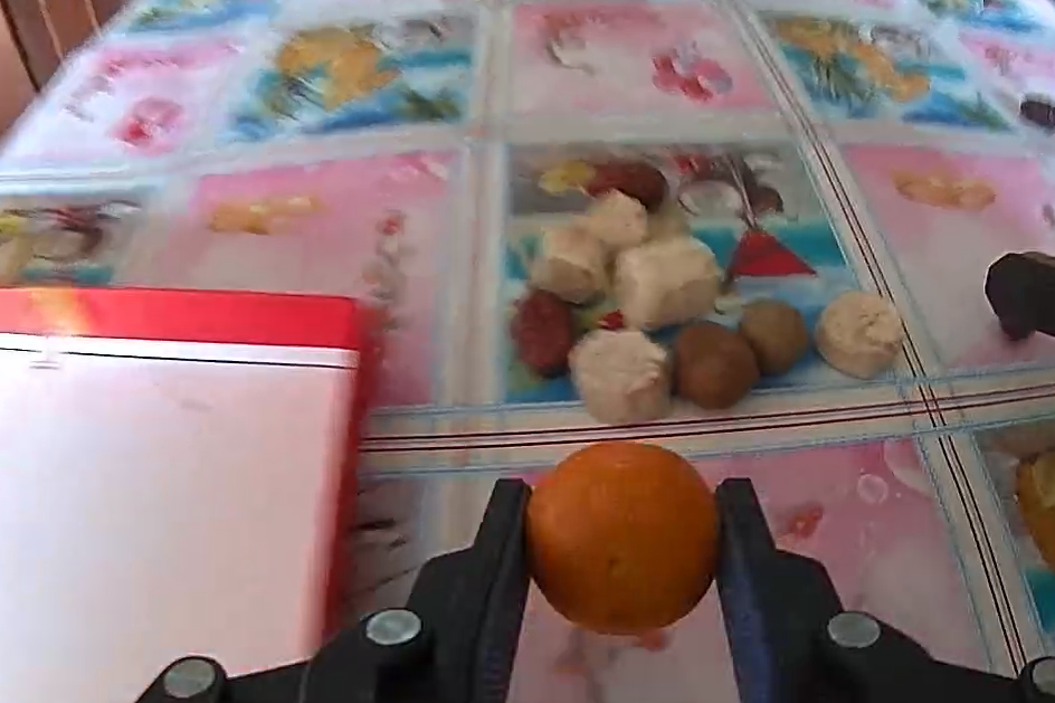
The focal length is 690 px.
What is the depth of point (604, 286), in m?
0.211
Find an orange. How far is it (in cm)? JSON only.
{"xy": [623, 528], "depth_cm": 9.6}
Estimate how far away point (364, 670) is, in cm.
6.5
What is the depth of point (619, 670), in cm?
14.5
